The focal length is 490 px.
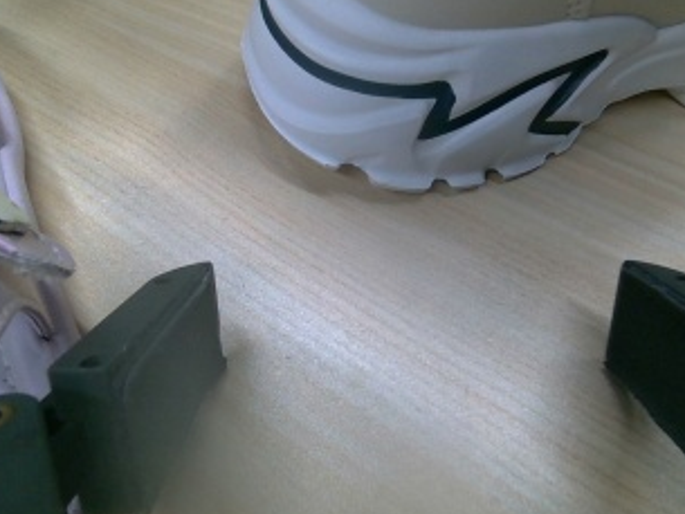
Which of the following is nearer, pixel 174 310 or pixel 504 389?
pixel 174 310

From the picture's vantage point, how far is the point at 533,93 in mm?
104

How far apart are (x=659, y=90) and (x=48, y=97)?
174mm

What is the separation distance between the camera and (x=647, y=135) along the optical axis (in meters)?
0.12

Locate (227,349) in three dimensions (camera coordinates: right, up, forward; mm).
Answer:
(-24, -20, 106)

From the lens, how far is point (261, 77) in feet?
0.38

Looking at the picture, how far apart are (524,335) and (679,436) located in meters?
0.04

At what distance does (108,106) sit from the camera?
0.14 metres

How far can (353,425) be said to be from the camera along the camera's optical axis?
97 mm

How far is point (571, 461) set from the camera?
0.09 m

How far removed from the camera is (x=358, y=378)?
0.10 meters

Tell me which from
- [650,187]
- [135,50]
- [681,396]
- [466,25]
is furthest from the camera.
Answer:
[135,50]

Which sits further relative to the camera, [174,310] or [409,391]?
[409,391]

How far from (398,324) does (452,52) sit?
5.6 cm

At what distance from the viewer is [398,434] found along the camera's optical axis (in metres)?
0.10

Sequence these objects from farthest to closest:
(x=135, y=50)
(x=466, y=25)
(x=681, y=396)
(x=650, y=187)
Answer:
1. (x=135, y=50)
2. (x=650, y=187)
3. (x=466, y=25)
4. (x=681, y=396)

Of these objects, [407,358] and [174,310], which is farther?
[407,358]

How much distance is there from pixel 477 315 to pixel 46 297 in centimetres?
8.7

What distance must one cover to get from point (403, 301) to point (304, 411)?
0.03 meters

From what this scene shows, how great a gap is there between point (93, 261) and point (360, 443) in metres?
0.08

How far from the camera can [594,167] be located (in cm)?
12.1

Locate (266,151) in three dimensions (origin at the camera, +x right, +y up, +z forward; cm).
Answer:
(-2.0, 2.8, 13.0)

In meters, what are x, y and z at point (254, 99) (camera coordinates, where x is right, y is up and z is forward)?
(-0.024, 0.044, 0.139)
